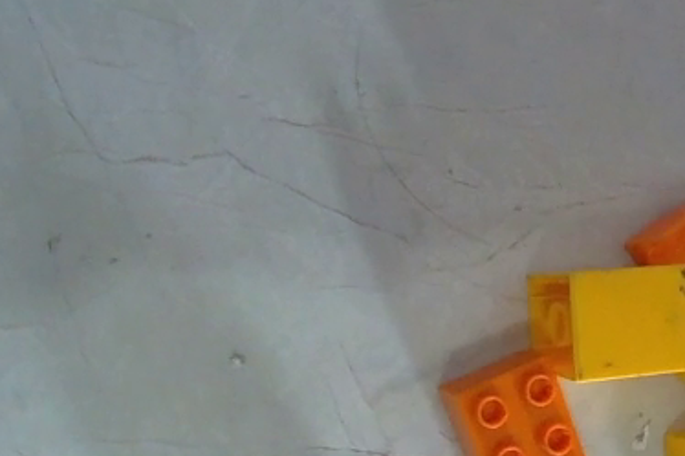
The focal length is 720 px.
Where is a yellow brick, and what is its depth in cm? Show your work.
Pixel: (603, 325)
Edge pixels: (609, 269), (617, 378)
Span in pixels = sqrt((617 - 609)^2 + (378 - 269)^2) = 109 px
Real span ≈ 3.2 cm
Depth = focal length * real span / span in pixels = 720 * 3.2 / 109 = 21.1 cm
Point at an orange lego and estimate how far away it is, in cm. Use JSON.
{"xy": [510, 412], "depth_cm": 21.2}
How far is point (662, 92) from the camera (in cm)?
24.3
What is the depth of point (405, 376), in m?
0.225
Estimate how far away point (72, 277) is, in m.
0.202
